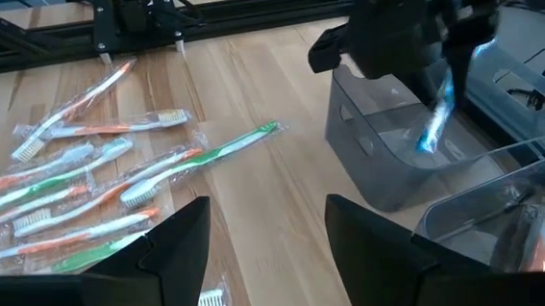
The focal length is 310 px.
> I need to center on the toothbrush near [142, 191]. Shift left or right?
Left
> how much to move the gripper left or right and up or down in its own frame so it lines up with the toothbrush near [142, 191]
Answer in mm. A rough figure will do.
108 mm left and 88 mm down
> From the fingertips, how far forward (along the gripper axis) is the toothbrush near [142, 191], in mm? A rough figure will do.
180 mm
